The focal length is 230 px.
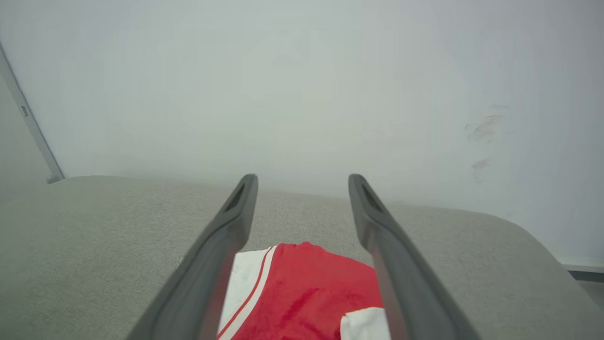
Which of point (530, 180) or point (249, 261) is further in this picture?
point (530, 180)

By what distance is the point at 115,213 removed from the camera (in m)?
0.432

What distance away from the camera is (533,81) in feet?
1.547

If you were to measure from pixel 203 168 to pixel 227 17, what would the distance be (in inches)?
17.32

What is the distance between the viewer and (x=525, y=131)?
51.7cm

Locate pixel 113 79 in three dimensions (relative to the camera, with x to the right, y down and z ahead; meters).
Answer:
(-0.563, -0.267, 0.671)

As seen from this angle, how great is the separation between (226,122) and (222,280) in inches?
25.16

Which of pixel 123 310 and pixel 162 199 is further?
pixel 162 199

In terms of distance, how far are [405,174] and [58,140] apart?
123.1 centimetres

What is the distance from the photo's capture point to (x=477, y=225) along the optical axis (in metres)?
0.403

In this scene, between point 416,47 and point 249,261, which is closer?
point 249,261

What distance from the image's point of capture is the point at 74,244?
35.7 centimetres

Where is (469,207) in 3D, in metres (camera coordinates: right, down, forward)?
(0.466, 0.108, 0.626)

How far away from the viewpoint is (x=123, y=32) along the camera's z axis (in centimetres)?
60.3

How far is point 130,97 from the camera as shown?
68.6cm

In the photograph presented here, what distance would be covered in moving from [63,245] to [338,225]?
45.2 centimetres

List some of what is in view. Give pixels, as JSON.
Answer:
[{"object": "grey strip", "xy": [28, 123]}]

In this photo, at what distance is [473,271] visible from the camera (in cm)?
31.0
